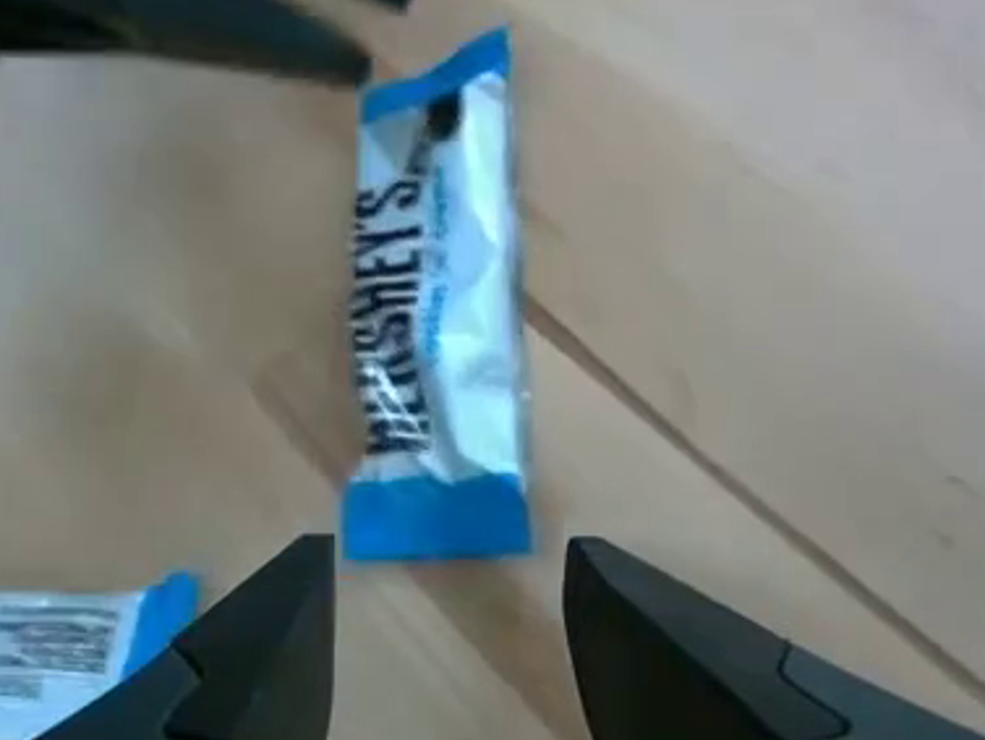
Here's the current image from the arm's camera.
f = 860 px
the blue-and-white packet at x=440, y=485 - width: 29 millimetres
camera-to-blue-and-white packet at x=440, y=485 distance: 135 millimetres
